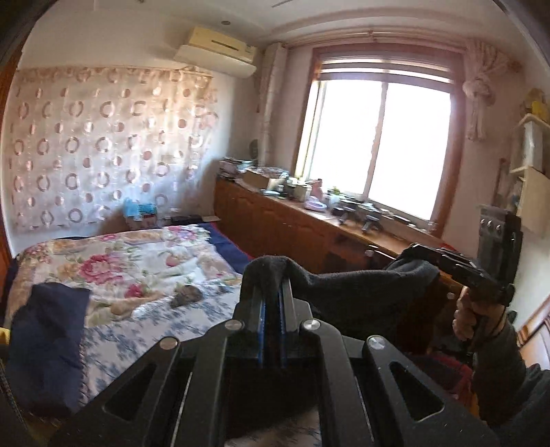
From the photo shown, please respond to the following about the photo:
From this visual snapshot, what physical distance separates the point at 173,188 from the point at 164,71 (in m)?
1.192

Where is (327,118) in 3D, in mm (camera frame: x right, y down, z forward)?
(514, -1058, 1799)

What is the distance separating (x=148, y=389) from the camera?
0.134 ft

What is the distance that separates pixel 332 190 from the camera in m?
1.691

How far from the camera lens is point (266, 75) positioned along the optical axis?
1829mm

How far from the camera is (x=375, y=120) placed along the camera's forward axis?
1.489m

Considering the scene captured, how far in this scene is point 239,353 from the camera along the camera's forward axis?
65 mm

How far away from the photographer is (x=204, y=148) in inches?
79.13

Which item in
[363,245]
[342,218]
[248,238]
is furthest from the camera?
[248,238]

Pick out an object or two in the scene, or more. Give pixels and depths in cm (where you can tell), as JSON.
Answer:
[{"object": "black garment", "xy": [361, 285]}, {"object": "bed", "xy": [144, 261], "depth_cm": 99.0}]

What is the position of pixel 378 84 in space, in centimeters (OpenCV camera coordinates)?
(92.4, -127.5, 137.8)

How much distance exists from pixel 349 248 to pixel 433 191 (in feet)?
2.809

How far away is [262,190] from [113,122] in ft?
5.002

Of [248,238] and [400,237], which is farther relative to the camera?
[248,238]

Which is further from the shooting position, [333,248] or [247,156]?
[247,156]

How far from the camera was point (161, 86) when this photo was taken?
1406 mm

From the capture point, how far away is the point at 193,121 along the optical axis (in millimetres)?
1787

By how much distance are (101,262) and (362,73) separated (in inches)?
96.18
